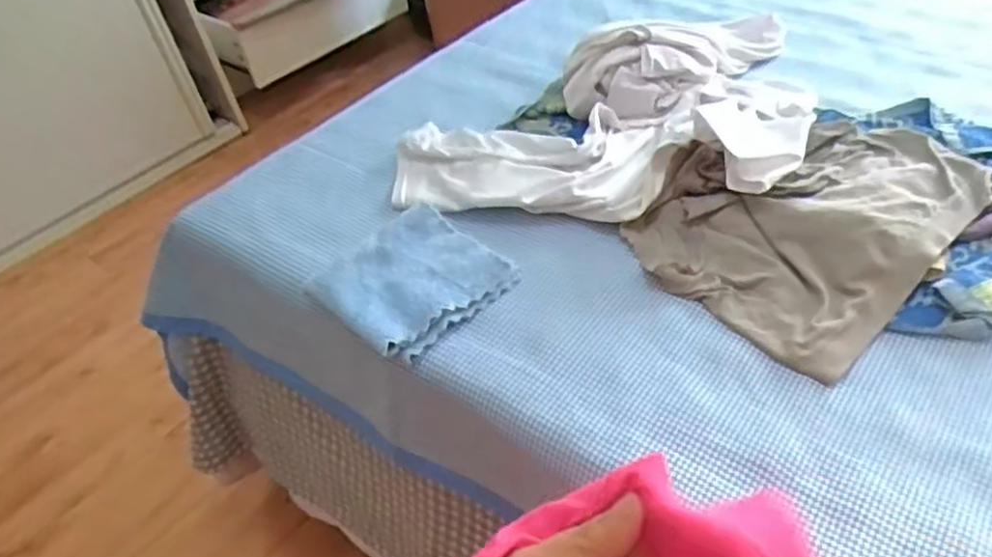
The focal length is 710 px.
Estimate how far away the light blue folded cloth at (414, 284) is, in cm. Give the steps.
Opposite edges: (352, 331), (472, 236)
Actual span ≈ 13.8 cm
Span in pixels = √((472 - 352)² + (331 - 236)²) = 153 px
Distance = focal length · actual span / span in pixels = 710 · 13.8 / 153 = 64.0 cm
